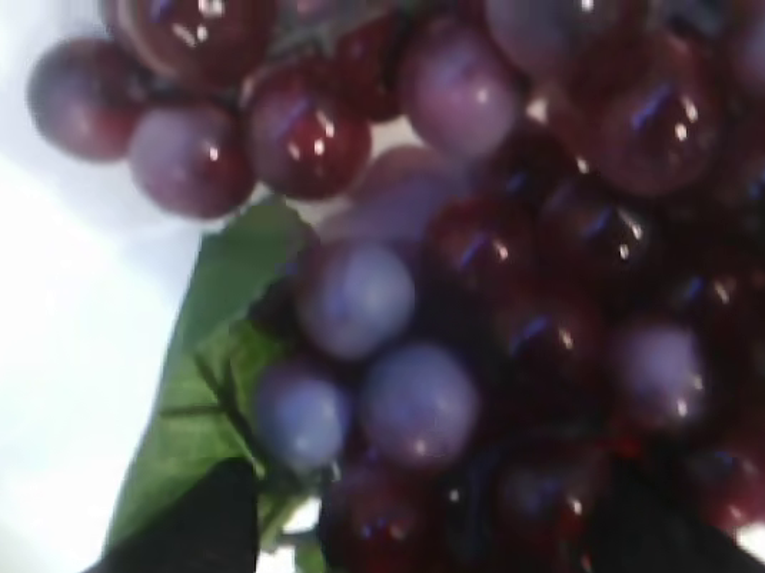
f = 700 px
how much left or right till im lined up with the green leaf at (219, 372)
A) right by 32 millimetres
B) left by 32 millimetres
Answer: B)
